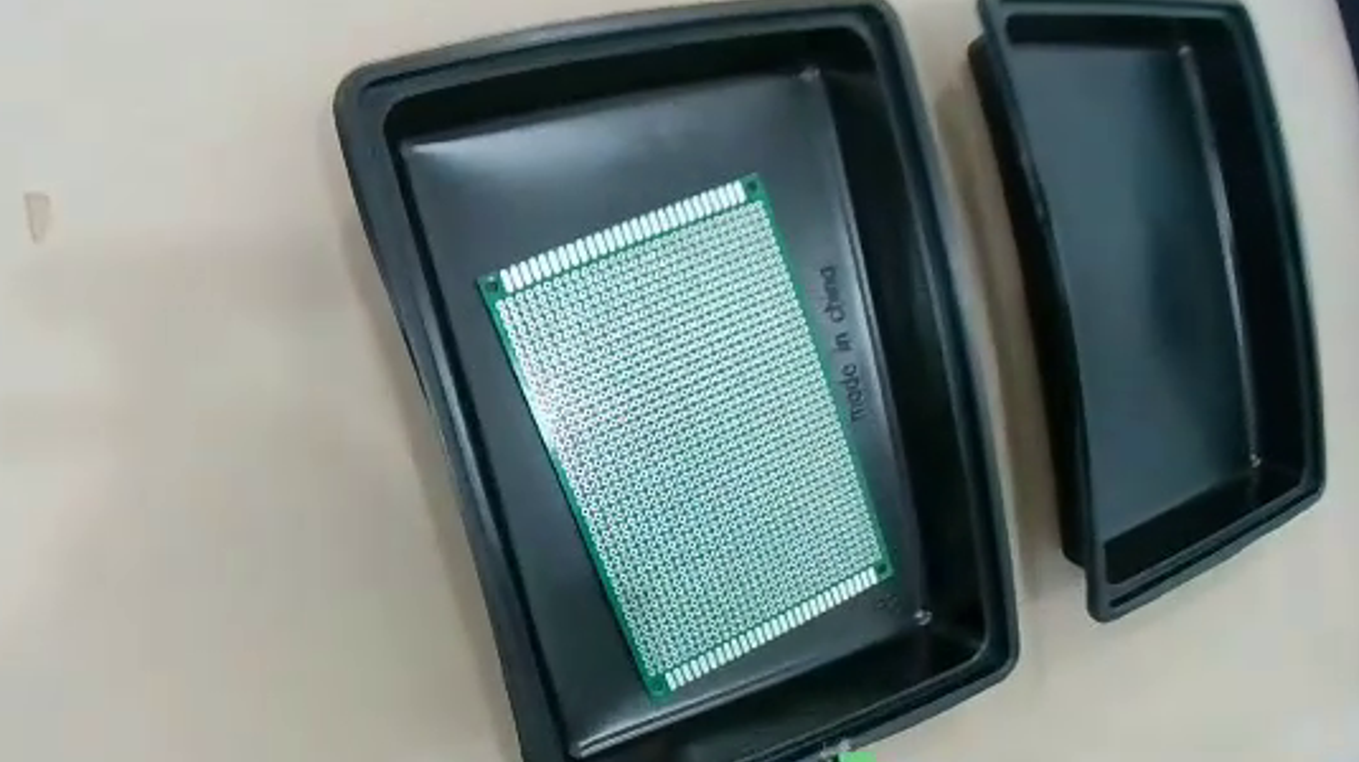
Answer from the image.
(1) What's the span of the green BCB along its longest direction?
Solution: 11.8 cm
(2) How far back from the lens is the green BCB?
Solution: 23.5 cm
